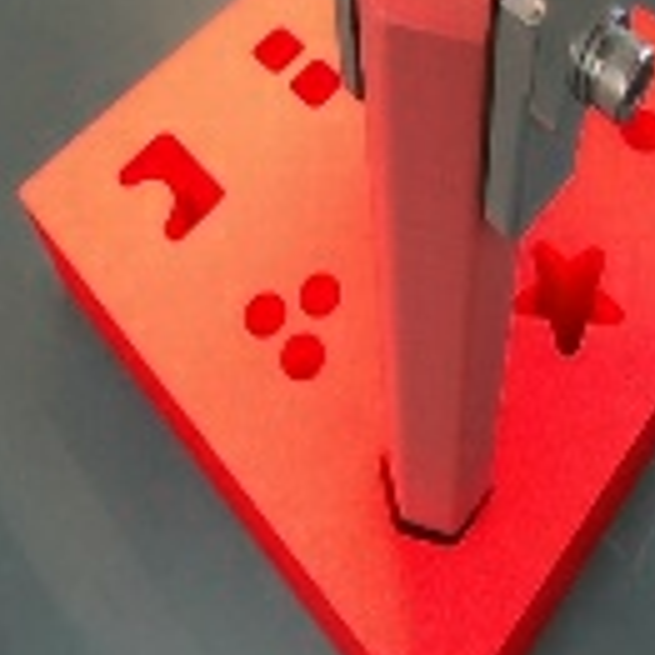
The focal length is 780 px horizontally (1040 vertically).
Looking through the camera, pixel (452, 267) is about 6.2 inches away.
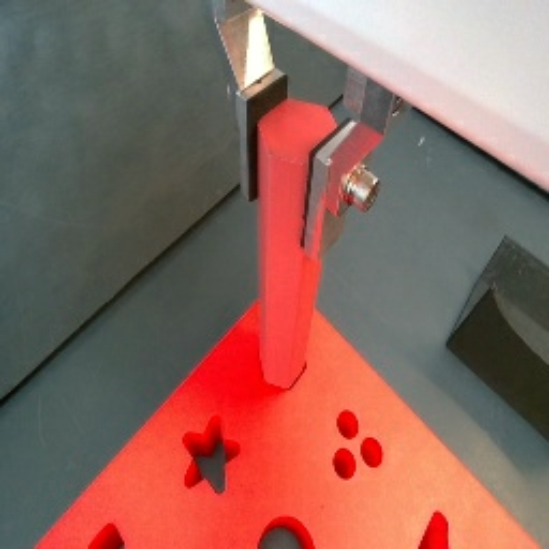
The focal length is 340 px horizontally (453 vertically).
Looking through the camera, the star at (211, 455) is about 10.1 inches away.
